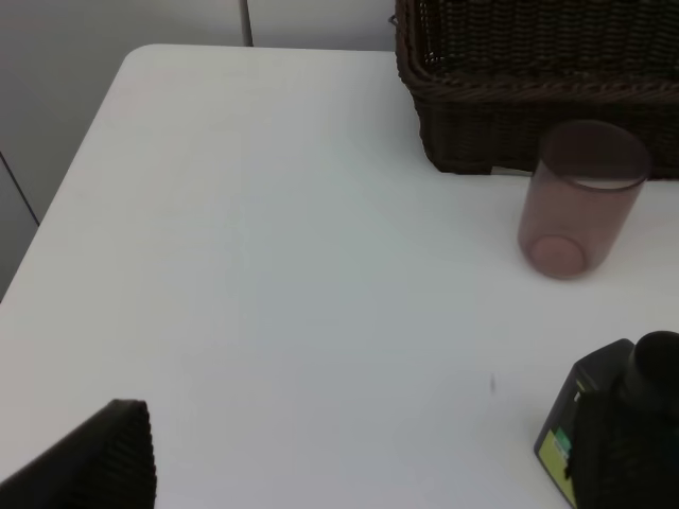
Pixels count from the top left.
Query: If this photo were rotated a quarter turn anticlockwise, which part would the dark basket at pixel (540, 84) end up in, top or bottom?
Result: top
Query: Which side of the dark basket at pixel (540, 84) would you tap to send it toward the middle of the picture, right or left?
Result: right
